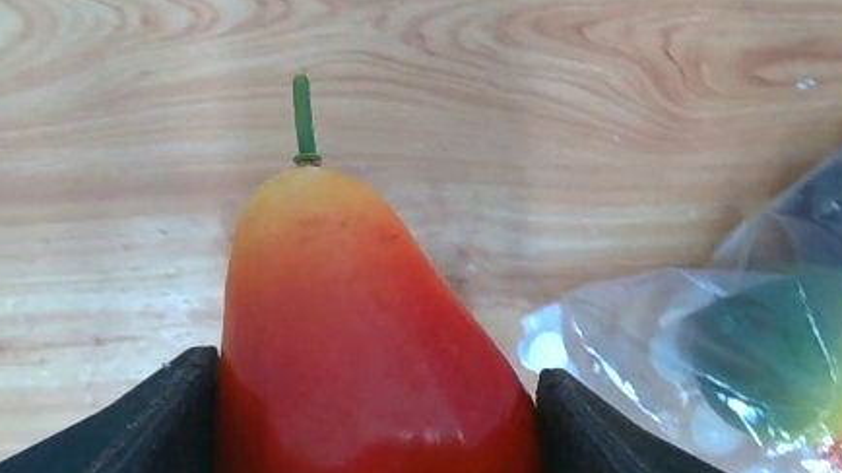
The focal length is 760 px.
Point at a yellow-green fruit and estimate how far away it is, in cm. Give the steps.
Location: (792, 357)
Endpoints: (761, 281), (833, 440)
Size in the image = √((833 − 761)² + (440 − 281)²) = 175 px
Real size ≈ 6.7 cm
Depth = focal length × real size / size in the image = 760 × 6.7 / 175 = 29.1 cm
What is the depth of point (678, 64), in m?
0.336
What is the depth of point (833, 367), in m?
0.276
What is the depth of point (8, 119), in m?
0.294
